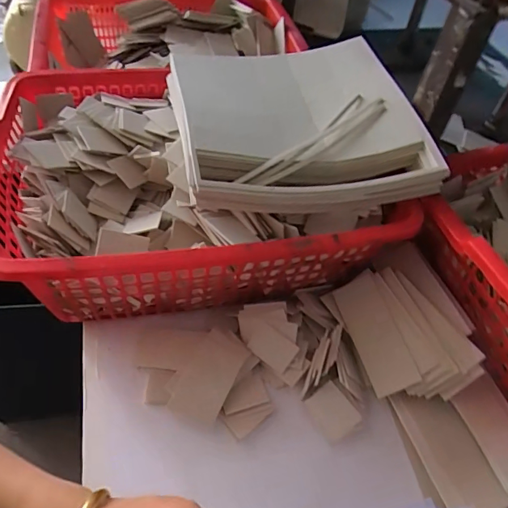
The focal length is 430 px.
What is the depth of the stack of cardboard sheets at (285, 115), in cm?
54.3
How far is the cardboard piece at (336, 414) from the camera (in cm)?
48.6
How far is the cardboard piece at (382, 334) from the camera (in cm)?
52.9
